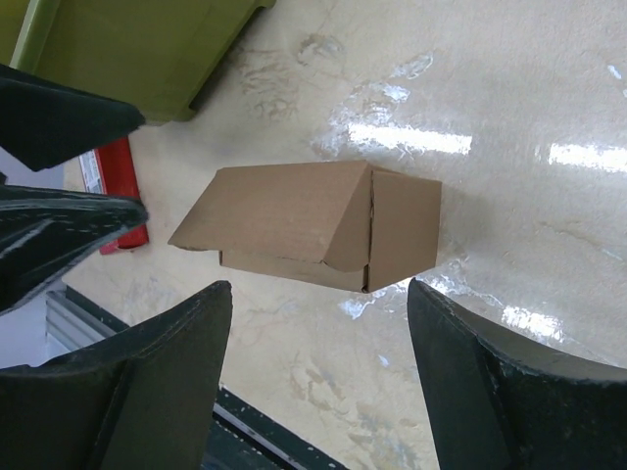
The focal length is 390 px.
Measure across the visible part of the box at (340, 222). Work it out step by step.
Real size ≈ 15.5 cm
Endpoints: (201, 196), (437, 241)
Apparent size = √((437 - 201)² + (241 - 196)²) = 240 px
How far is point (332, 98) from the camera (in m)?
0.310
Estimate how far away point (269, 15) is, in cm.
33.9
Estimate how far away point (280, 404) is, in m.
0.369
